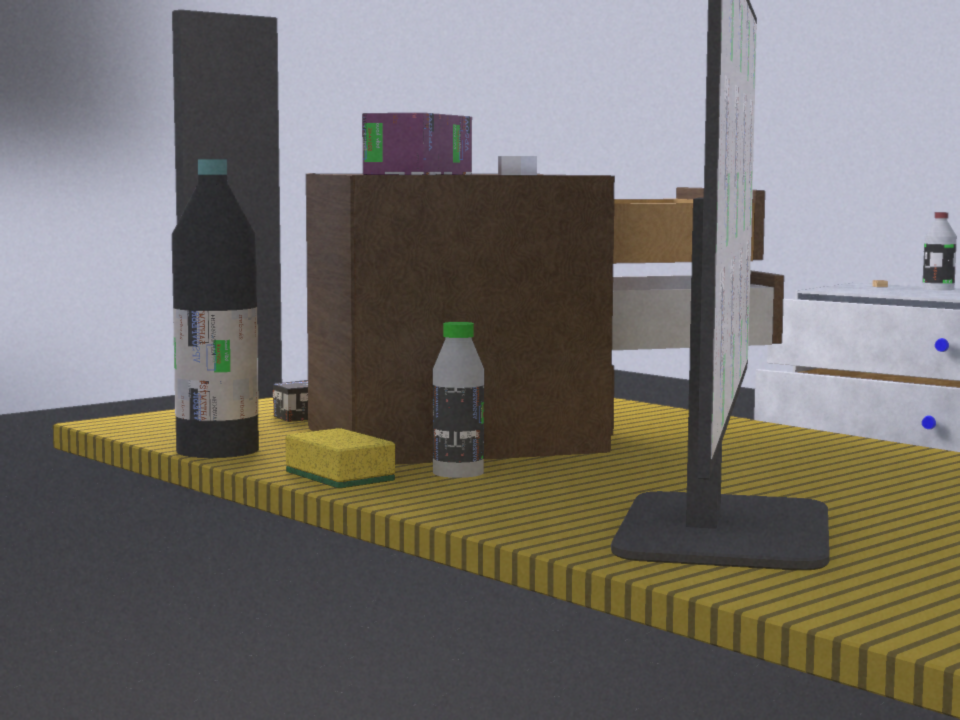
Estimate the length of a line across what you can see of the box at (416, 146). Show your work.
Real size ≈ 6.4 cm
Opposite edges: (416, 112), (416, 174)
Apparent size = 174 − 112 = 62 px
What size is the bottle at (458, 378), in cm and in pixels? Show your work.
Real size ≈ 15.3 cm
Opposite edges: (458, 322), (458, 477)
Apparent size = 477 − 322 = 155 px
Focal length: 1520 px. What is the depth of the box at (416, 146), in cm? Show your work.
Depth = focal length × real size ÷ apparent size = 1520 × 6.4 ÷ 62 = 156.9 cm
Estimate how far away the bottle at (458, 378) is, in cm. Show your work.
Depth = focal length × real size ÷ apparent size = 1520 × 15.3 ÷ 155 = 150.0 cm
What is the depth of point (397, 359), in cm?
155.2
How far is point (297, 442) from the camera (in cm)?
150.3
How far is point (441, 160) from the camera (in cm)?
162.2
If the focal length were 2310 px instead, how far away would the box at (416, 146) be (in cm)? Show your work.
Depth = focal length × real size ÷ apparent size = 2310 × 6.4 ÷ 62 = 238.5 cm
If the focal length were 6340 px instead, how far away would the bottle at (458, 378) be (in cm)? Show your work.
Depth = focal length × real size ÷ apparent size = 6340 × 15.3 ÷ 155 = 625.8 cm
